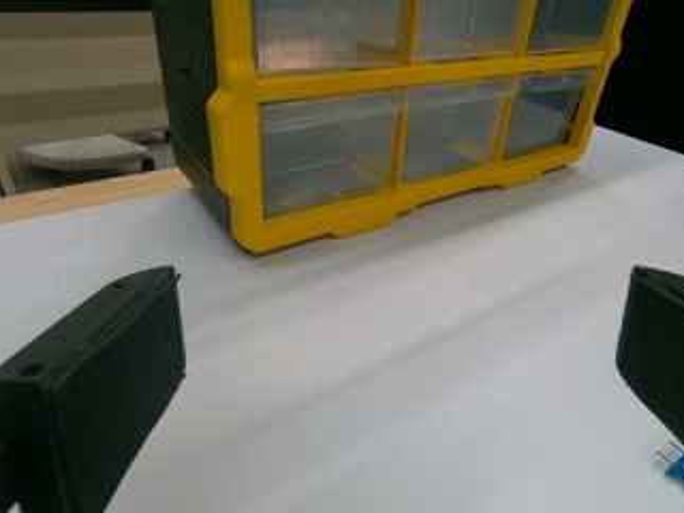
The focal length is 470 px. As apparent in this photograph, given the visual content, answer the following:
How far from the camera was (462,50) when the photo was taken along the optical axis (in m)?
0.354

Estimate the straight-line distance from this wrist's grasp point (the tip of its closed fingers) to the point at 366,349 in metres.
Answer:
0.155

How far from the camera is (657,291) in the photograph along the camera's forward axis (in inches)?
3.14

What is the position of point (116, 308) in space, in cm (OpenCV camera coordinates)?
(-3.5, 0.8, 7.3)

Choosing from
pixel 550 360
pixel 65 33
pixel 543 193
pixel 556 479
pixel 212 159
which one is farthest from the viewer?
pixel 65 33

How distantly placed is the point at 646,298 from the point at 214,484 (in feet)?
0.580

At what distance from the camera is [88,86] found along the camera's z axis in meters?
1.251

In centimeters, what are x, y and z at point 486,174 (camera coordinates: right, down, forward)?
(13.2, -7.6, 42.3)

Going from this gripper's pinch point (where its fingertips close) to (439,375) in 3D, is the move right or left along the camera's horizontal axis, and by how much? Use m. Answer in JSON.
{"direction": "right", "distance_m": 0.041}

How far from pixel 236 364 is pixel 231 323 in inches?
1.28

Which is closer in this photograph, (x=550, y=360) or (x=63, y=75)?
(x=550, y=360)

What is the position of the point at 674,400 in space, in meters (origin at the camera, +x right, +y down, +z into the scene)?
(0.057, 0.025, 0.078)

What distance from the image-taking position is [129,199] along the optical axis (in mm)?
395

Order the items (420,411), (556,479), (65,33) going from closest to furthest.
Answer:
(556,479), (420,411), (65,33)

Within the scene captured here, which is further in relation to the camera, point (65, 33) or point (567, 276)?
point (65, 33)

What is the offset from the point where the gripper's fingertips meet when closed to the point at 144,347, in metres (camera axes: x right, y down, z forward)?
(-0.044, 0.007, -0.037)

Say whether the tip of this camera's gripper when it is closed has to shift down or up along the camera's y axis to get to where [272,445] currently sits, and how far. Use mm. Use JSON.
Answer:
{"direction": "down", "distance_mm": 77}

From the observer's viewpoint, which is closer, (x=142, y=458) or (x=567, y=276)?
(x=142, y=458)

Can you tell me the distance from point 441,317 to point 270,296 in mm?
108

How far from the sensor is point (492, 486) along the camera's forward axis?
0.646 feet

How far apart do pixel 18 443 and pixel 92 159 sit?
154.5 centimetres

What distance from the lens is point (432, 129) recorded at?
0.377m

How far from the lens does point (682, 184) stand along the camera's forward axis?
0.479 meters

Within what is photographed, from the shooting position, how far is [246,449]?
206mm

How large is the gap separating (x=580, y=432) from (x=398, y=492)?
0.097 meters

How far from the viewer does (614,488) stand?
198 mm

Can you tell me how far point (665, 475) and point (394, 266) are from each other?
19.0cm
